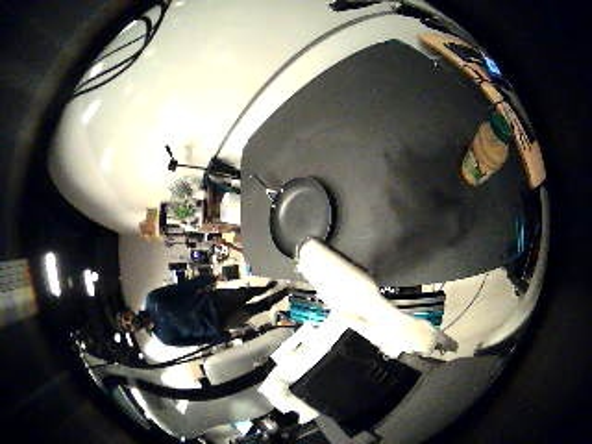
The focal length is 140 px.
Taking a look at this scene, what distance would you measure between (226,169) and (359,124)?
119.8 centimetres

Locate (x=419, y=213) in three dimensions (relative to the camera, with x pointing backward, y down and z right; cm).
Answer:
(-24.8, -1.1, 28.2)

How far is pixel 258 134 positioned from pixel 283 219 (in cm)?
64.7

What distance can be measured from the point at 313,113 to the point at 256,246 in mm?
665

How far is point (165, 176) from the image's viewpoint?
1.115m

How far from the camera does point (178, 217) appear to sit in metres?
1.244

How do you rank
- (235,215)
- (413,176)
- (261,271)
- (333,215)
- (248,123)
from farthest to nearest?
(235,215)
(248,123)
(261,271)
(333,215)
(413,176)

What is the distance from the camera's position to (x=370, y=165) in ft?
1.103

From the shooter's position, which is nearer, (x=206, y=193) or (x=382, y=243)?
(x=382, y=243)

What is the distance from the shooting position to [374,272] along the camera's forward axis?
0.307 meters

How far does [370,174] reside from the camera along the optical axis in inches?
13.23

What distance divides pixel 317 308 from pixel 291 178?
1.761 ft

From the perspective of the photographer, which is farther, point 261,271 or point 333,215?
point 261,271

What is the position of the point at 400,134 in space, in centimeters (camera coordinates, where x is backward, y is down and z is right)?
(-27.4, -22.1, 28.1)

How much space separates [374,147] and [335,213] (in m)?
0.221

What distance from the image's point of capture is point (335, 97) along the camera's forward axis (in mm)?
422

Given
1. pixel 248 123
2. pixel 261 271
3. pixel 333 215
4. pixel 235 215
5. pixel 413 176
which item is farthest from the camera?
pixel 235 215

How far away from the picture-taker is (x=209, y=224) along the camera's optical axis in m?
1.392

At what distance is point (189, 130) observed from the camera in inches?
28.21

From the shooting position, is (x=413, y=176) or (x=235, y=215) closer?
(x=413, y=176)

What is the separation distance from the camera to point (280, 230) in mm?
549

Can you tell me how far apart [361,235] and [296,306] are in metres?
0.461

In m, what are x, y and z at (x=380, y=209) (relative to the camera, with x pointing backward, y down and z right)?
(-0.315, -0.022, 0.216)
